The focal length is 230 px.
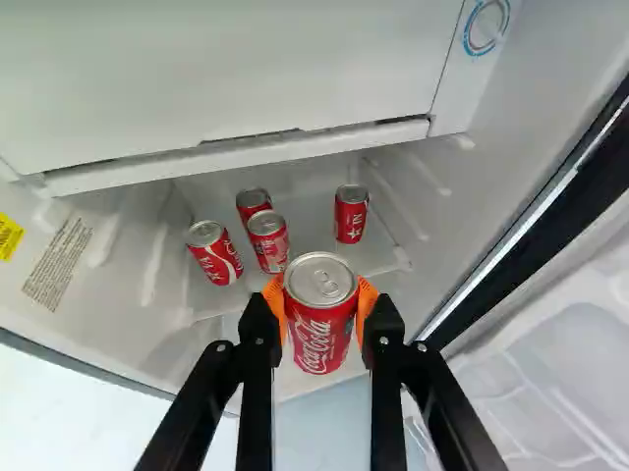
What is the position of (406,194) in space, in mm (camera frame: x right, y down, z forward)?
(133, -83, 381)

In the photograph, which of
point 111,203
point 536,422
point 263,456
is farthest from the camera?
point 111,203

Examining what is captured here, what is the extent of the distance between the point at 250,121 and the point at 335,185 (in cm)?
40.5

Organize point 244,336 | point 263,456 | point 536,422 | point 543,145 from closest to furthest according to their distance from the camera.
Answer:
point 263,456 → point 244,336 → point 543,145 → point 536,422

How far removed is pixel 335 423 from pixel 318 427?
0.04m

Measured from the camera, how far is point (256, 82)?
0.16 meters

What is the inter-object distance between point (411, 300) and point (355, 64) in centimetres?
39.6

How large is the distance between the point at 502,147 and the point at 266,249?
30.2 cm

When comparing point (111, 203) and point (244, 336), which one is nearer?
point (244, 336)

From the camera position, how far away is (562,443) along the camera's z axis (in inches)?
7.87

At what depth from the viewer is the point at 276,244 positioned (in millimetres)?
350

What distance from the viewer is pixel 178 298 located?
367 millimetres

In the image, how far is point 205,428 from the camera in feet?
0.32

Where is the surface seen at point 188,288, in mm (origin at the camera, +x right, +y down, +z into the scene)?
(-230, 74, 394)

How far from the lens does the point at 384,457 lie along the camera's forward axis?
7.7 cm

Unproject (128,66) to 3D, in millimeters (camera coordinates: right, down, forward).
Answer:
(-115, -105, 132)

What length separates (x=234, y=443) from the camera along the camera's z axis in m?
0.55

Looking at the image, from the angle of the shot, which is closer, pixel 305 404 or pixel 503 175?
pixel 503 175

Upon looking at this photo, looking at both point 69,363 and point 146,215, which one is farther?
point 146,215

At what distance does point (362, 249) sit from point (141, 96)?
1.206 feet

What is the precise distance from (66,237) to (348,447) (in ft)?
2.18

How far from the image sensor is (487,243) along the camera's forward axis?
260 mm

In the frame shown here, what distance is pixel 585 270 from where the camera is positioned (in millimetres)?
145
